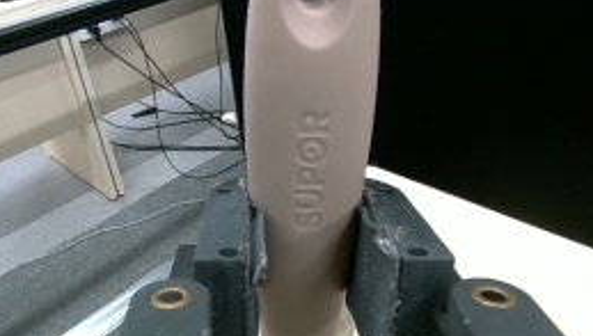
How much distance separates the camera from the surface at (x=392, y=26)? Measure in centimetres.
136.6
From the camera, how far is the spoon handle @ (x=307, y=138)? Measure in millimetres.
86
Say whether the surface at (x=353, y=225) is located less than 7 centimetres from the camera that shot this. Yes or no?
No
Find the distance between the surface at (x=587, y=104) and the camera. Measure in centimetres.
116.2
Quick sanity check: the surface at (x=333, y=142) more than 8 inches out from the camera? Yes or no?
No
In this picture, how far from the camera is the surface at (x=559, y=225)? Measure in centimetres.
131.8
